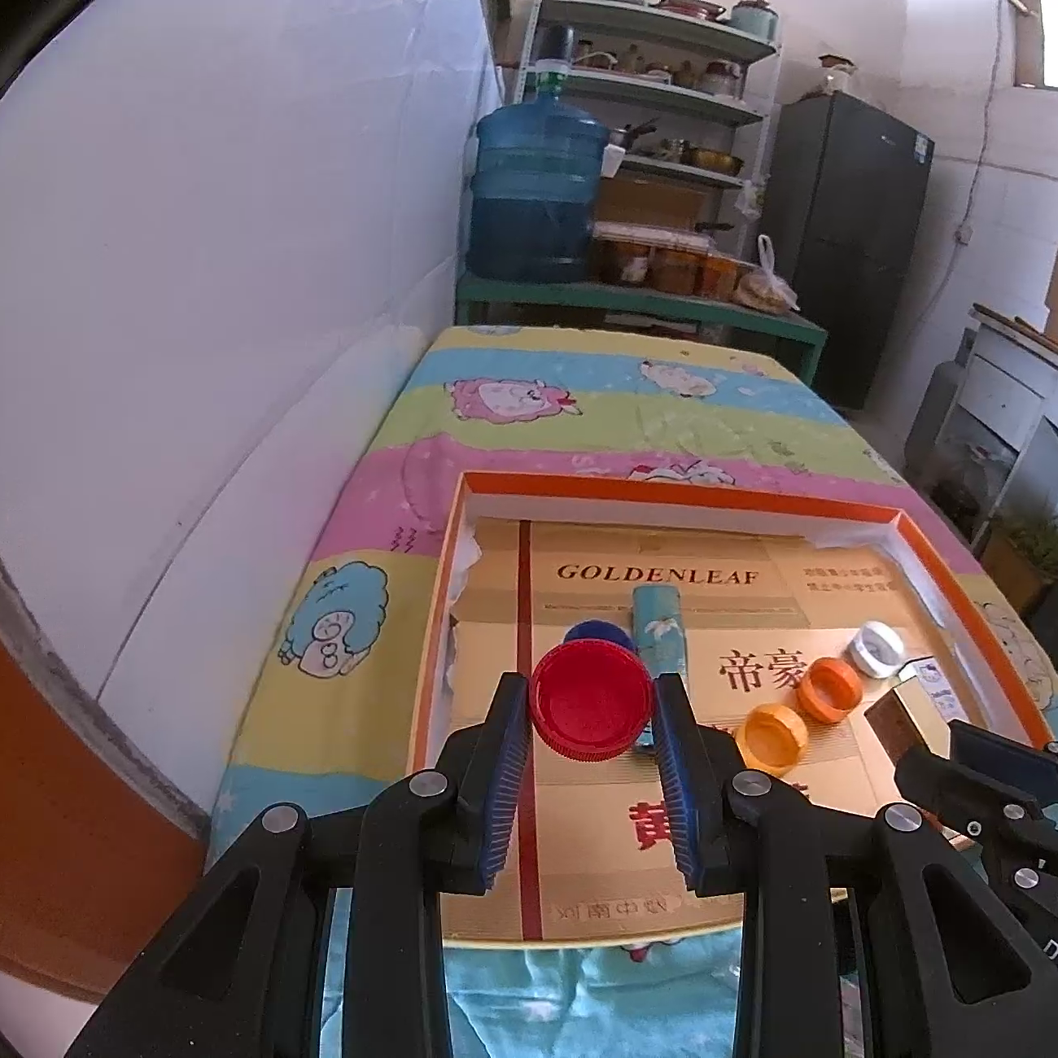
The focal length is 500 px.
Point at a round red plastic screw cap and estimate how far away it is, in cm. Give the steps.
Location: (592, 697)
Edge pixels: (562, 640), (618, 755)
Size in the image = sqrt((618 - 562)^2 + (755 - 640)^2) = 128 px
Physical size ≈ 3.1 cm
Distance from the camera = focal length * physical size / size in the image = 500 * 3.1 / 128 = 12.1 cm
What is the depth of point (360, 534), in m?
0.270
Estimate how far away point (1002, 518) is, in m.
1.084
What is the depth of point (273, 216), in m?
0.156
